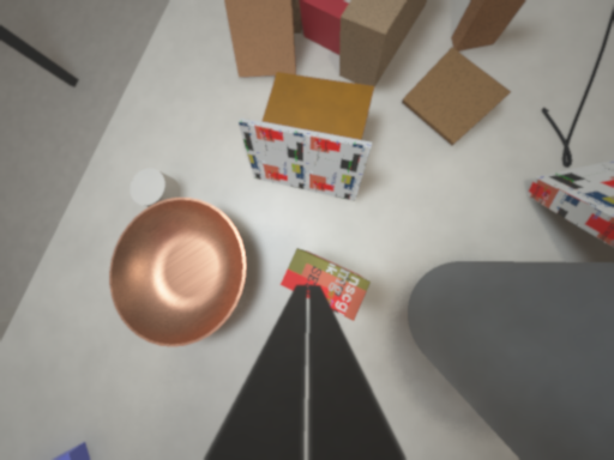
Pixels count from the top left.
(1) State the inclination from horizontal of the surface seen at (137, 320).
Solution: approx. 53°
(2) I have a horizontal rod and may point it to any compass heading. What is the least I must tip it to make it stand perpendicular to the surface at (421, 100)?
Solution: approx. 74°
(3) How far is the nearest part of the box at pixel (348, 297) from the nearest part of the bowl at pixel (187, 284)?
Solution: approx. 56mm
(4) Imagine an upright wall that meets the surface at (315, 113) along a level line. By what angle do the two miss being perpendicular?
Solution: approx. 0°
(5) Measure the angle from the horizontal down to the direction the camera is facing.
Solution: approx. 80°
